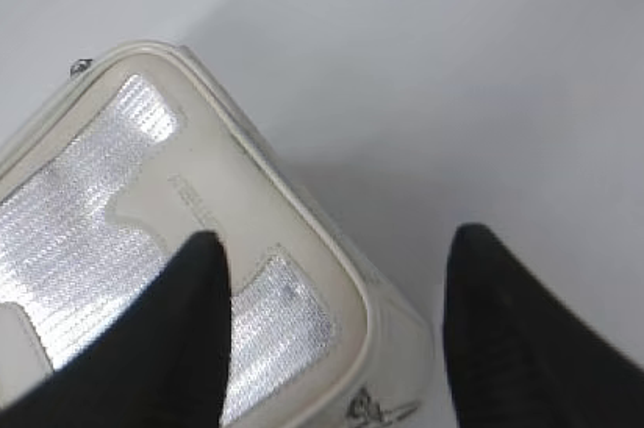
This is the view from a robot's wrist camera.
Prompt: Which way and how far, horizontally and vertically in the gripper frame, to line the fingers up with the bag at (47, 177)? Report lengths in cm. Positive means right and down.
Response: [-11.6, 7.5]

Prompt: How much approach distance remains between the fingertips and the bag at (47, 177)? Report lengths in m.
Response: 0.184

